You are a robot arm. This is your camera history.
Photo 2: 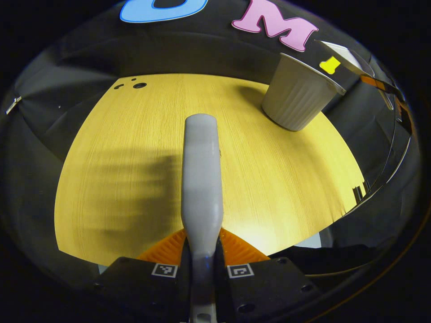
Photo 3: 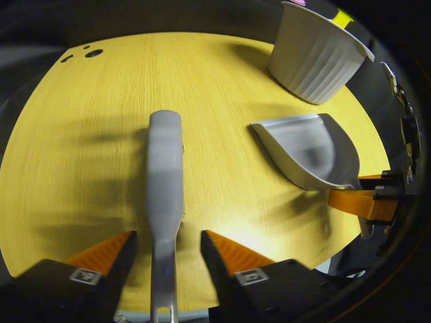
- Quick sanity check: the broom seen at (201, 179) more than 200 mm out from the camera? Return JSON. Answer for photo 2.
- {"estimate": false}
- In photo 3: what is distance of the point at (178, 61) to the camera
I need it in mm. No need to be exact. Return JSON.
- {"estimate_mm": 300}
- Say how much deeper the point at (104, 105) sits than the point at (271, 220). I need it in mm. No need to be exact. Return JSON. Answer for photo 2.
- {"estimate_mm": 83}
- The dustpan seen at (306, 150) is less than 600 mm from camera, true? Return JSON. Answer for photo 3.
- {"estimate": true}
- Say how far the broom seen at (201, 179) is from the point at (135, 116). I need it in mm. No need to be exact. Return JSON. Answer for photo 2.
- {"estimate_mm": 324}
